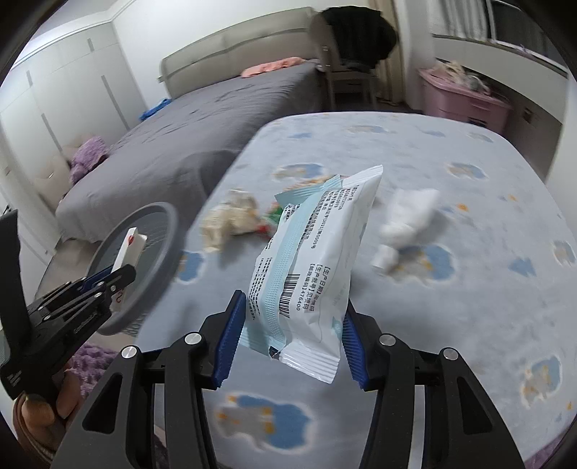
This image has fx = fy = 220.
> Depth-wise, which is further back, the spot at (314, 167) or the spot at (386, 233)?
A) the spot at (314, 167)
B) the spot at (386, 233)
A) the spot at (314, 167)
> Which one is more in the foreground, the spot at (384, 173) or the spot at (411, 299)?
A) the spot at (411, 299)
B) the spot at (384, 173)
A) the spot at (411, 299)
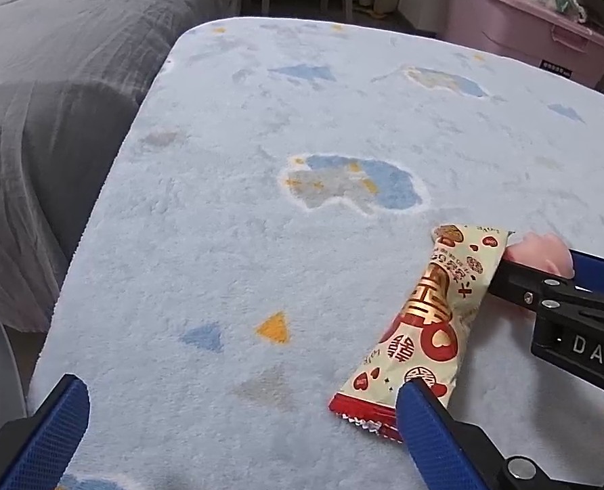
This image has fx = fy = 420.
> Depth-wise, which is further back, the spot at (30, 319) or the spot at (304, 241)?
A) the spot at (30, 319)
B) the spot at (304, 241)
A) the spot at (30, 319)
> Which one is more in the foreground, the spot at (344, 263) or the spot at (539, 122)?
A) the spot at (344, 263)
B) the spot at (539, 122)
A) the spot at (344, 263)
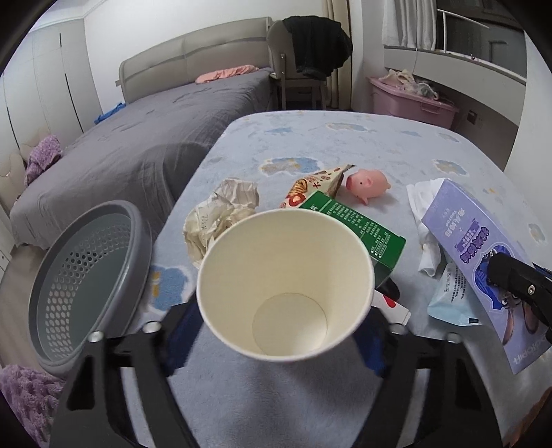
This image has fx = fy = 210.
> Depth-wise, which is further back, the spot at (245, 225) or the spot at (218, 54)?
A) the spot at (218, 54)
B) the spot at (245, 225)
A) the spot at (218, 54)
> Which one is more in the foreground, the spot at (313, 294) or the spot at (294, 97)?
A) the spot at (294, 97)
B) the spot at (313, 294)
B) the spot at (313, 294)
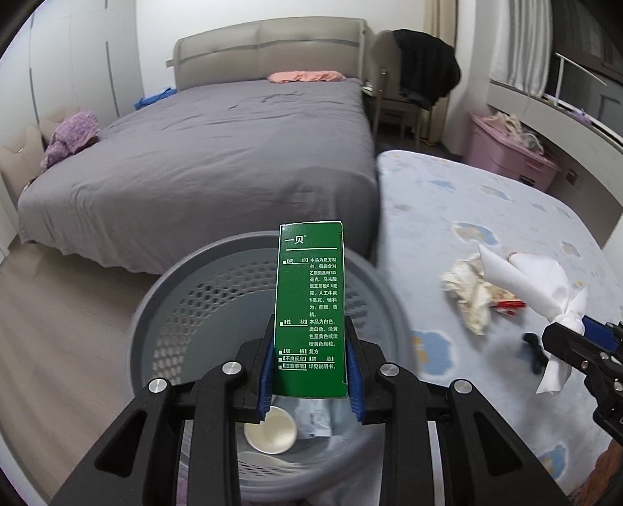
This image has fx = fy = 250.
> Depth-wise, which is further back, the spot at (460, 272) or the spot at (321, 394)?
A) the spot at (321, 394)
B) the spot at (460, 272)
B) the spot at (460, 272)
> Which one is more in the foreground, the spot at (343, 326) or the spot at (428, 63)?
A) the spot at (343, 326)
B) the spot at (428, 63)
A) the spot at (343, 326)
